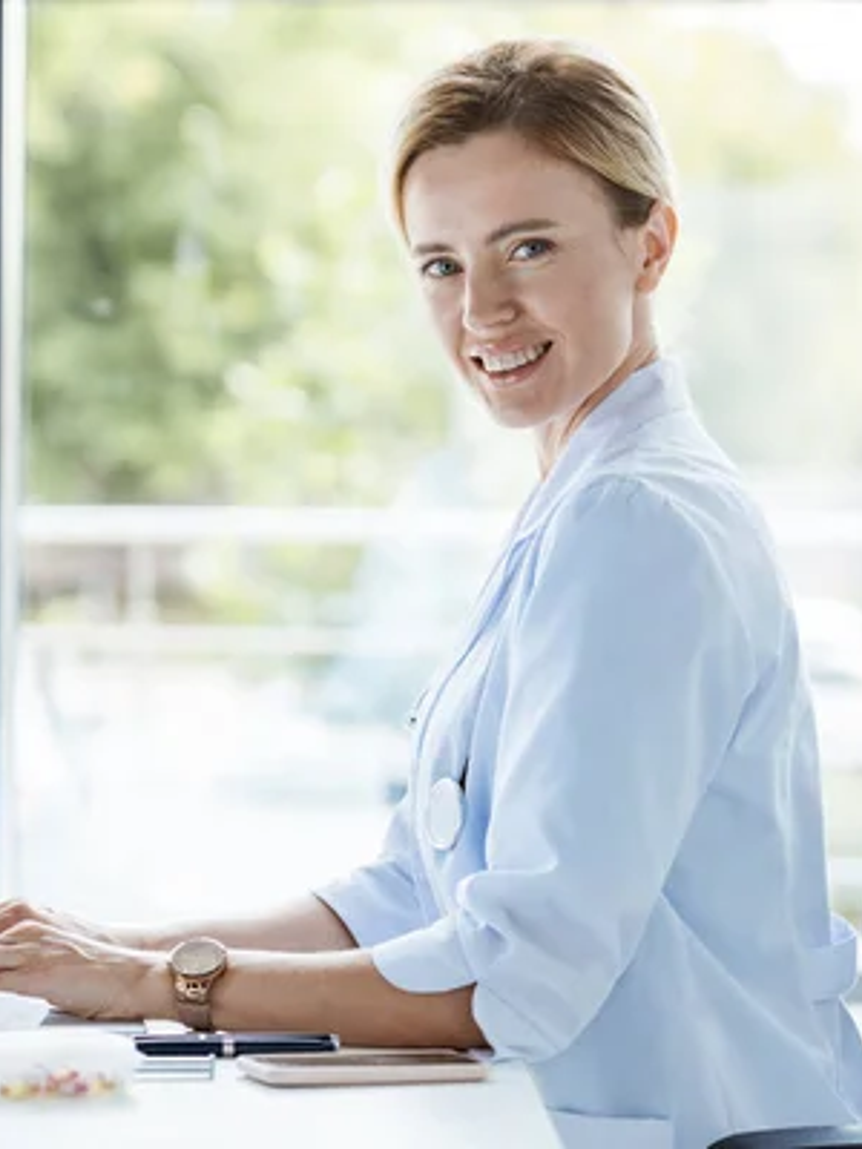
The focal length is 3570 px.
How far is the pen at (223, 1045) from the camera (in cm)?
240.2
